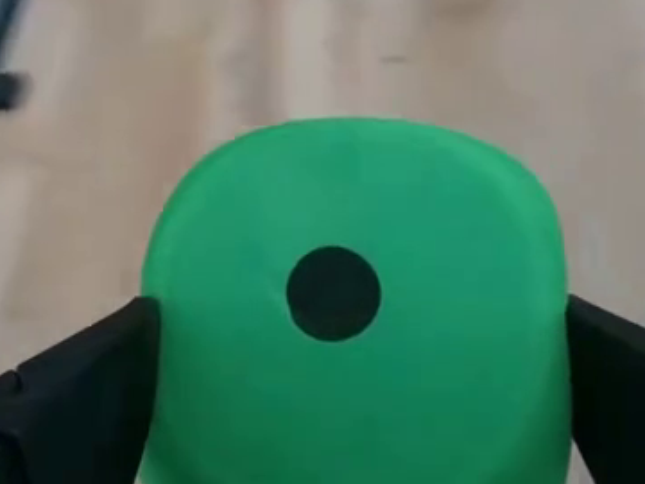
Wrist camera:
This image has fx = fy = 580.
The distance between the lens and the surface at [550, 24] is 14.3 in.
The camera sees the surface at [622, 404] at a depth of 3.3 in.
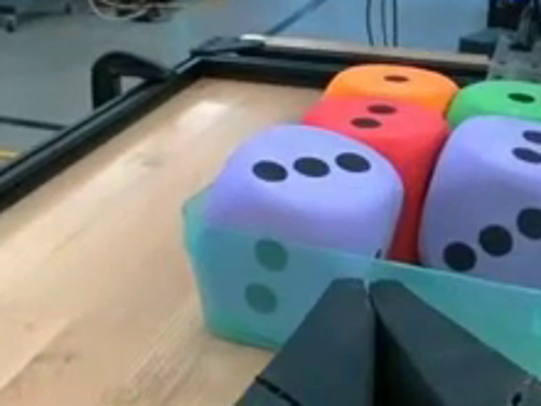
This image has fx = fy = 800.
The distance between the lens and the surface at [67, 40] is 160.6 in.
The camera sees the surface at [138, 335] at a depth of 15.9 in.
